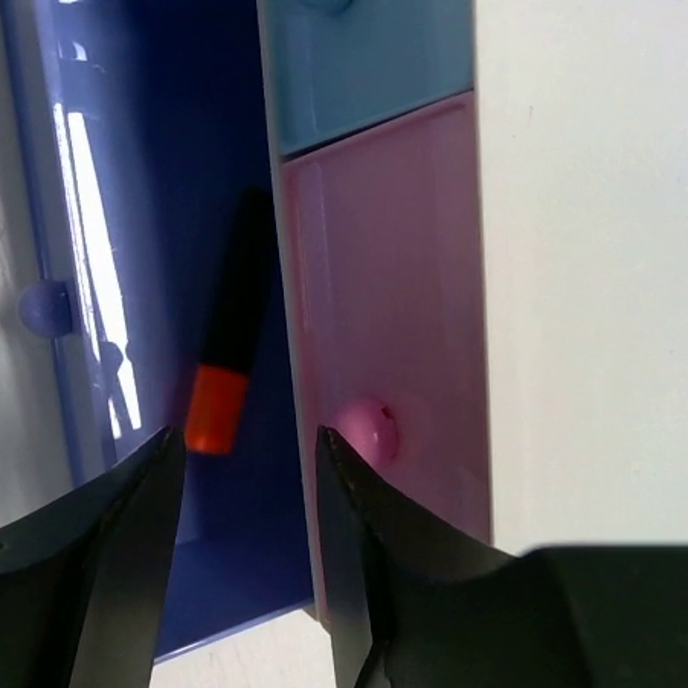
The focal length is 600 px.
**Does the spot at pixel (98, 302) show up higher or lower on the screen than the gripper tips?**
The spot at pixel (98, 302) is higher in the 2D image.

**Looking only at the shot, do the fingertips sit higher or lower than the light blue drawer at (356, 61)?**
The fingertips are lower in the shot.

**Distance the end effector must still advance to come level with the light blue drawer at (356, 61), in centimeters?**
Around 5.9 cm forward.

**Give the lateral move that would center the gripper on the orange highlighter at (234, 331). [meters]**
That's 0.010 m left.

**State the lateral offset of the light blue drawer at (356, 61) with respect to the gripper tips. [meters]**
0.025 m right.

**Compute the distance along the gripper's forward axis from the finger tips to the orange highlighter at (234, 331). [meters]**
Around 0.086 m to go.

